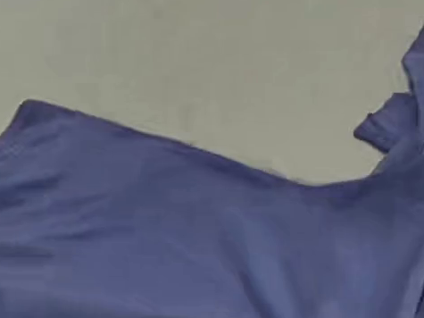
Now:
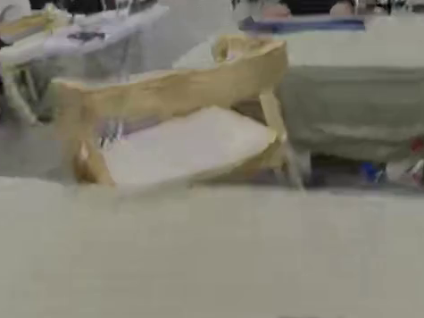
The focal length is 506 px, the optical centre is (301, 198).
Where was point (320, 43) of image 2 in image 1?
out of view
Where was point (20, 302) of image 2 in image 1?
out of view
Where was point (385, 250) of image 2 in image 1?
out of view
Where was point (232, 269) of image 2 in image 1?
out of view
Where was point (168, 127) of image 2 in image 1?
out of view
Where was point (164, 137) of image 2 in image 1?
out of view
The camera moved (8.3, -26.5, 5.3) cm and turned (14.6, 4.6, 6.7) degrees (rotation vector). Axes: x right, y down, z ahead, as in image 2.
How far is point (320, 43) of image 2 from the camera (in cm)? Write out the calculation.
Match in image 1: out of view, so can't triangulate
Depth by eye ≈ 211.5 cm
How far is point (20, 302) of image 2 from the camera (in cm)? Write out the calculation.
Match in image 1: out of view, so can't triangulate
Depth by eye ≈ 69.8 cm
